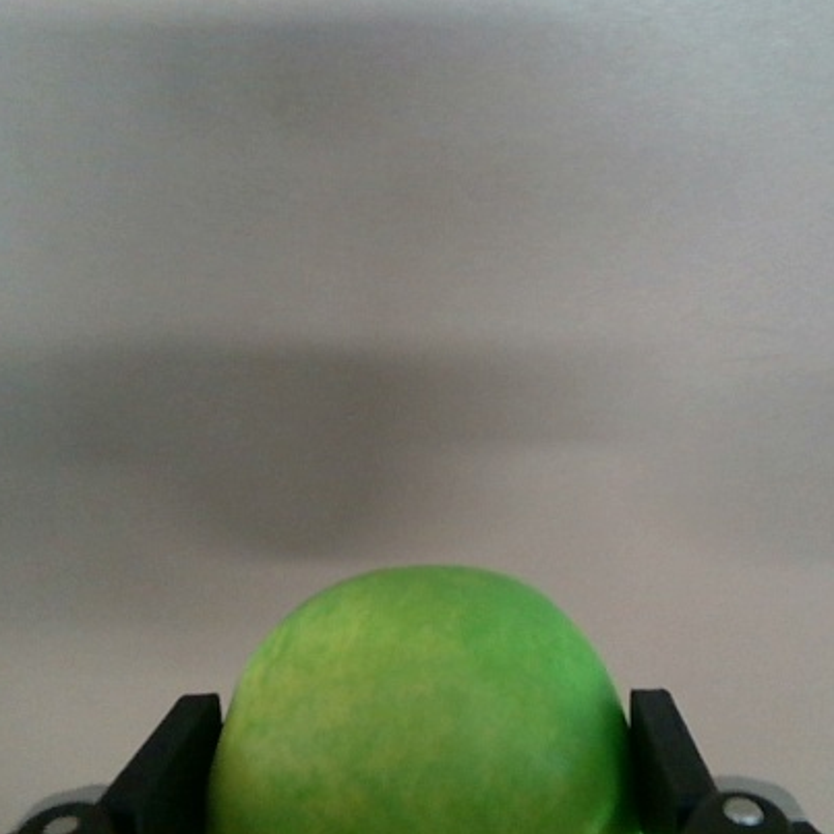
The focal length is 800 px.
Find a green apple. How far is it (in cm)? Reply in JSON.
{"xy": [425, 760], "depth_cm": 12.9}
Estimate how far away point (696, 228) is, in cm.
25.8
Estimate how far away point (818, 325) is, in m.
0.272
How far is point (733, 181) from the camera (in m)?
0.250
